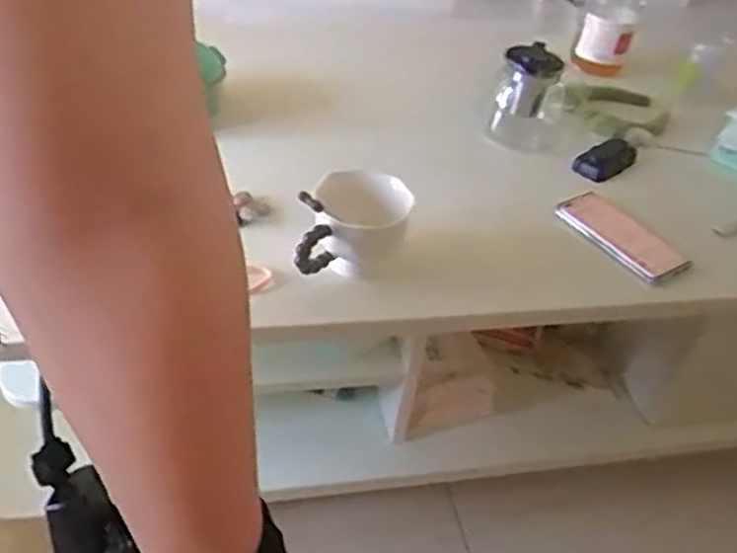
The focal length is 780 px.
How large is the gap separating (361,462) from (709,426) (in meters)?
0.512

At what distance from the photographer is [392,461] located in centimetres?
102.5

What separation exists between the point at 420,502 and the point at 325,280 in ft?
1.351

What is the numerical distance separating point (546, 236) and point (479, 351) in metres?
0.205

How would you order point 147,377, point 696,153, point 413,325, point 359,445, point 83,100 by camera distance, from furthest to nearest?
point 696,153 > point 359,445 > point 413,325 > point 147,377 > point 83,100

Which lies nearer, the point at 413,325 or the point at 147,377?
the point at 147,377

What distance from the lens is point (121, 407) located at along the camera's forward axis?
253 mm

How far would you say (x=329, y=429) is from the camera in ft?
3.469

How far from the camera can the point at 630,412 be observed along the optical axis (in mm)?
1120

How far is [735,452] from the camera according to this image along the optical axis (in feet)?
3.752

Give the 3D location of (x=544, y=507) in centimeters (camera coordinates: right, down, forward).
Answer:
(26.7, 35.0, 117.9)

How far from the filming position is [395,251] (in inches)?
33.40

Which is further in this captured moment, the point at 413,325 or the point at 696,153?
the point at 696,153

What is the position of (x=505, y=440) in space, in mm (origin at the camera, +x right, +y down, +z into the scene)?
(184, 220, 1037)

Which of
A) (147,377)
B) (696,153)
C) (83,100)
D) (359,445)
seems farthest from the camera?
(696,153)

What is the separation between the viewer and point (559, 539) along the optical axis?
1.170 metres

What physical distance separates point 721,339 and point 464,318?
44.5 centimetres

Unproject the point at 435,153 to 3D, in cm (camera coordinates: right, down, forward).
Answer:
(10.3, -18.9, 119.2)

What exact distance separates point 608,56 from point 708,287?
531 mm

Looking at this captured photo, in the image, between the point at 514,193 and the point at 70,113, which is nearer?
the point at 70,113

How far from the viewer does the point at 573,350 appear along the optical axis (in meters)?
1.141

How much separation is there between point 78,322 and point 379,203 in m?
0.605

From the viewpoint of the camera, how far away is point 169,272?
229 millimetres
